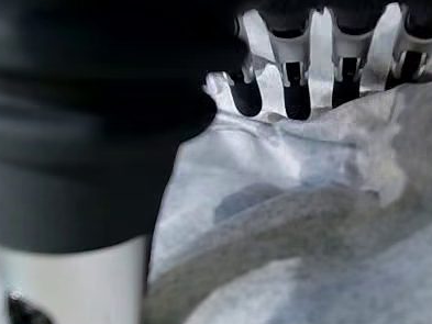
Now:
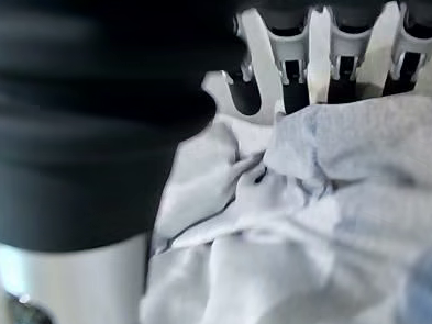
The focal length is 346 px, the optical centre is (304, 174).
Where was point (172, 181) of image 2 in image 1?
hidden
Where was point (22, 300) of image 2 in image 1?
on the gripper
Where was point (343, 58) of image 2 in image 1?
on the gripper
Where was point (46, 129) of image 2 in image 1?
on the gripper
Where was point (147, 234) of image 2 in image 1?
on the gripper
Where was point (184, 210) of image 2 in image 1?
hidden
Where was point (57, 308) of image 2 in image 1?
on the gripper
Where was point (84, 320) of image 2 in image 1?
on the gripper
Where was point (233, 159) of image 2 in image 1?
hidden
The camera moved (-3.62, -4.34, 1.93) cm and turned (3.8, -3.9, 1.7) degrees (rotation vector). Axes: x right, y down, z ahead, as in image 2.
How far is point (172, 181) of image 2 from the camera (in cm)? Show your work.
Match in image 1: hidden, so can't triangulate
Depth by eye ≈ 24.5 cm
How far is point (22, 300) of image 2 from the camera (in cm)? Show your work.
Match in image 1: it moves with the camera, so can't triangulate
Depth by eye ≈ 5.8 cm
